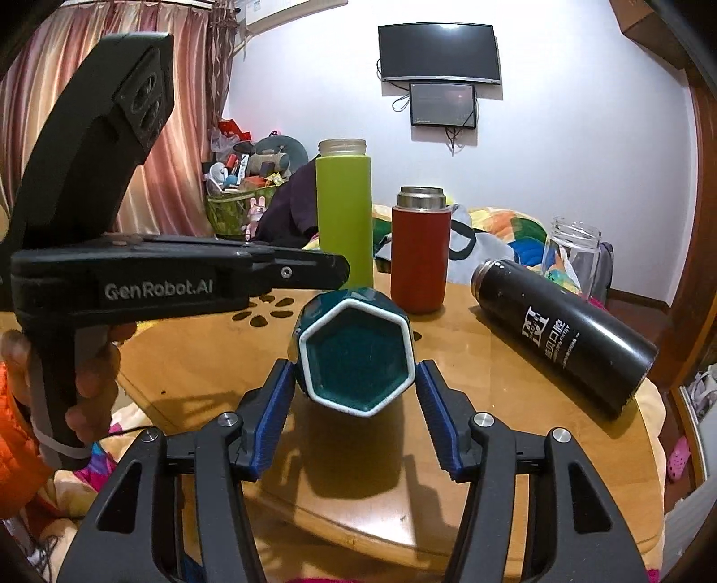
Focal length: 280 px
Now find how far point (567, 216) is from the wooden table seen at (515, 404). Report lengths in cm. A rough figure will do.
Answer: about 182 centimeters
i need the depth for point (538, 454)
Report lengths in cm. A rough figure will do.
Answer: about 6 centimeters
Which is the closer of the two, the teal hexagonal cup seen at (354, 354) or the wooden table seen at (515, 404)?
Answer: the teal hexagonal cup
What depth does the camera see point (466, 193) at, in cm? A rough figure will do.
Answer: about 157 centimeters
